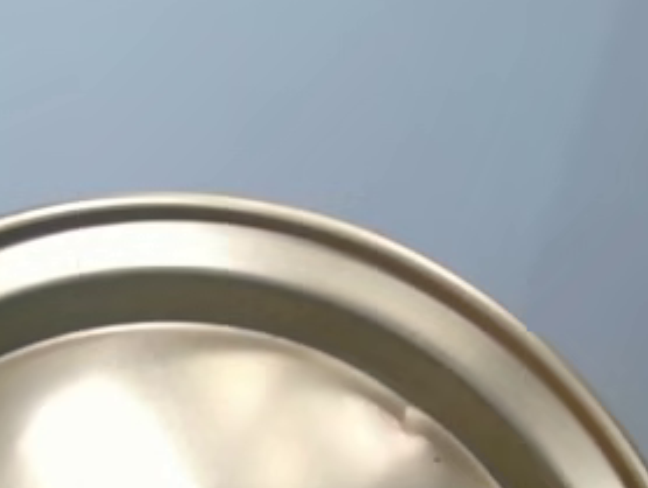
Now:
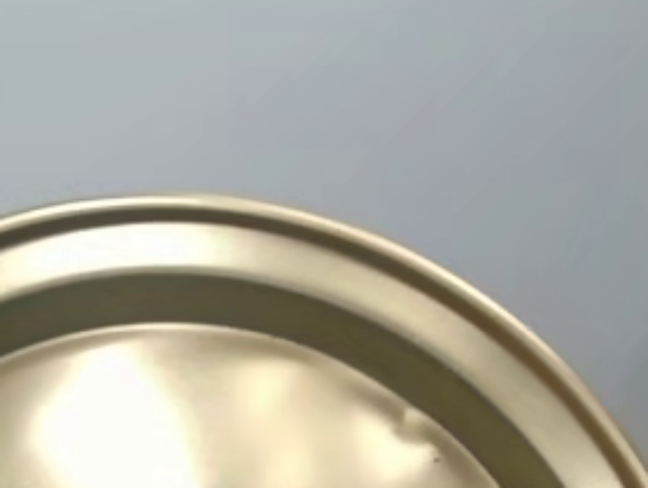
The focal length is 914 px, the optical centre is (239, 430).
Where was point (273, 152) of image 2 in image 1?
[75, 56]
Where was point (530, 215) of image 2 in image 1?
[379, 110]
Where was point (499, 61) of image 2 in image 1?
out of view
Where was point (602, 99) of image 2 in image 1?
out of view
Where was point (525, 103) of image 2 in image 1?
out of view
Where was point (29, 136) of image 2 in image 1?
out of view
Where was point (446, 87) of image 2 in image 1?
out of view
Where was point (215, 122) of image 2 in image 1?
out of view
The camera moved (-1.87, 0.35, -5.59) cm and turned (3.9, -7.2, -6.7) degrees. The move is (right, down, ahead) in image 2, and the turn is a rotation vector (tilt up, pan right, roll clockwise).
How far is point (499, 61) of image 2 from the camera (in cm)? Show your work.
In image 1: out of view, so can't triangulate
Depth ≈ 44.3 cm
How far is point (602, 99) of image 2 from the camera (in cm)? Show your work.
In image 1: out of view, so can't triangulate
Depth ≈ 46.4 cm
